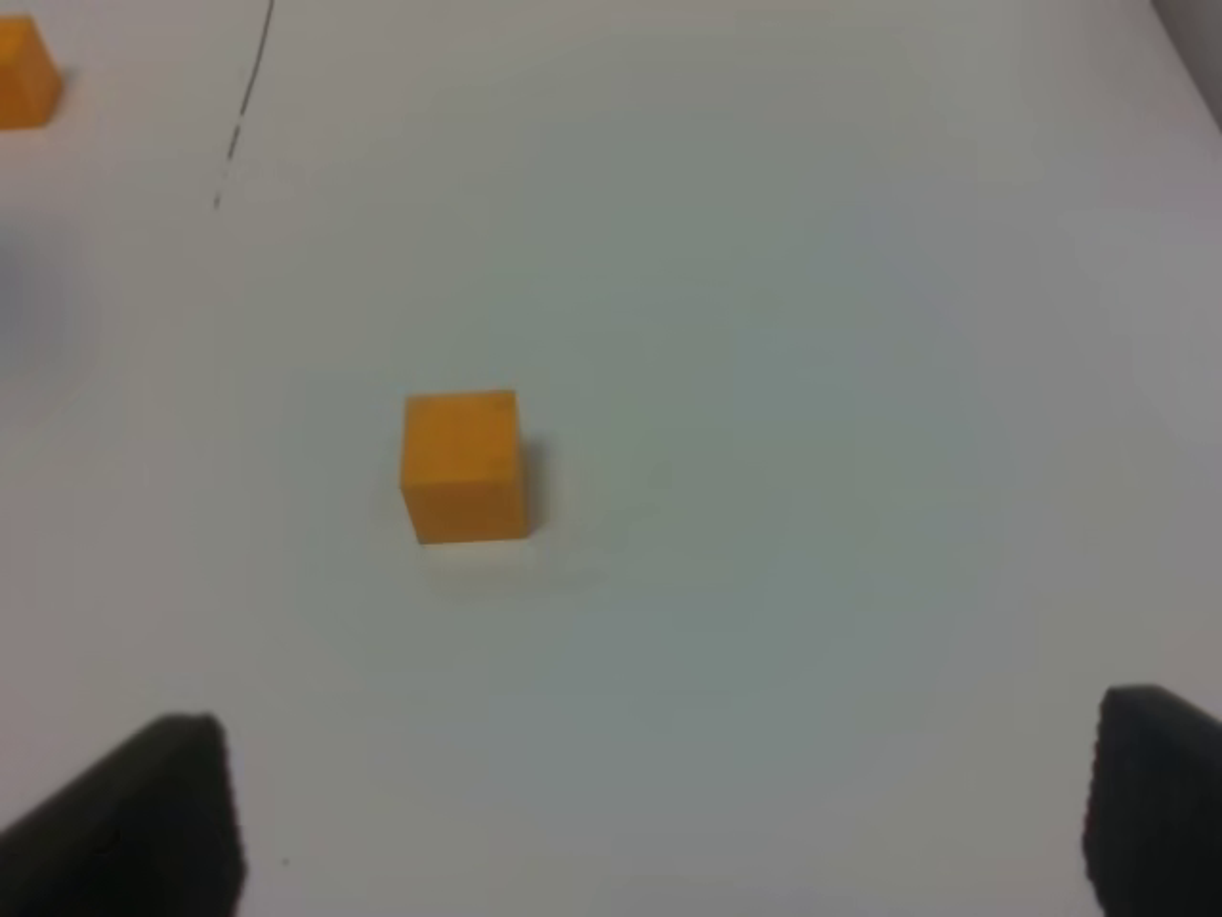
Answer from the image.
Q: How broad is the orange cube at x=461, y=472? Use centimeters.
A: around 3.9 centimeters
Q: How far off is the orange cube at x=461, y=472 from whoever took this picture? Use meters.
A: around 0.376 meters
